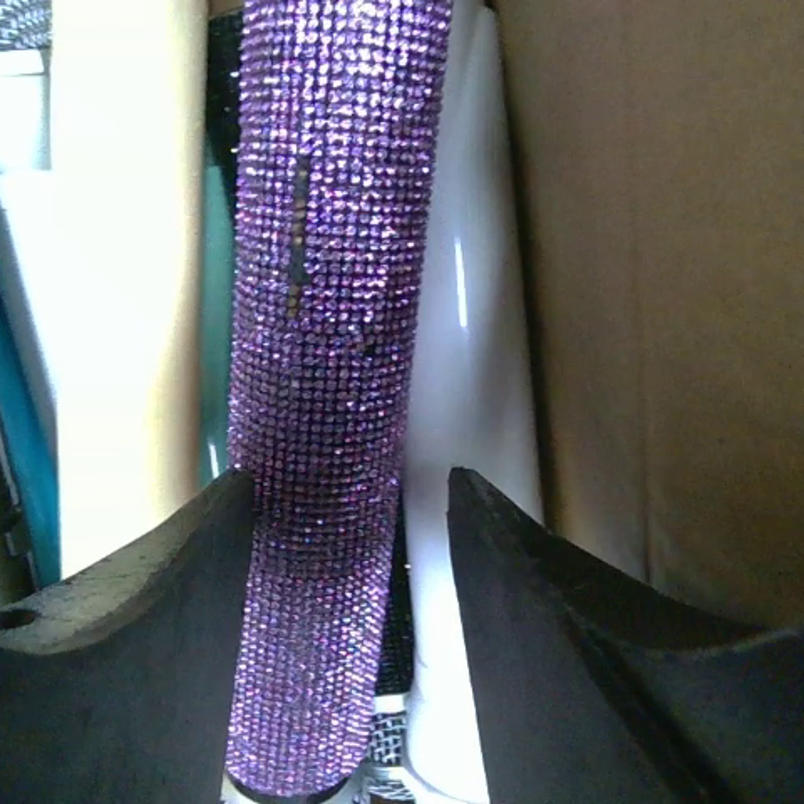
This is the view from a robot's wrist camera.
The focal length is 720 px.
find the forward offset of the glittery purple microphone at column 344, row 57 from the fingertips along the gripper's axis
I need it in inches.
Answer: 1.8 inches
